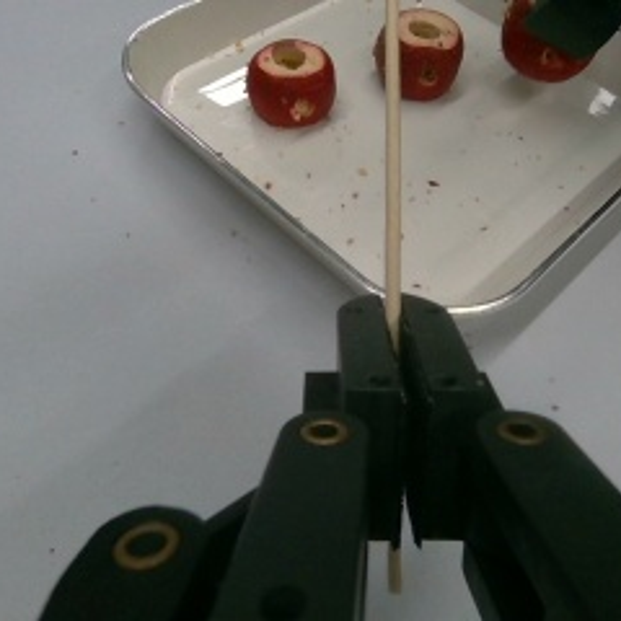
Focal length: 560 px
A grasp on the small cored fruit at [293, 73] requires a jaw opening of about 2.8 cm.
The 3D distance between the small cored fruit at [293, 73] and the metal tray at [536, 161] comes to 8.4 cm.
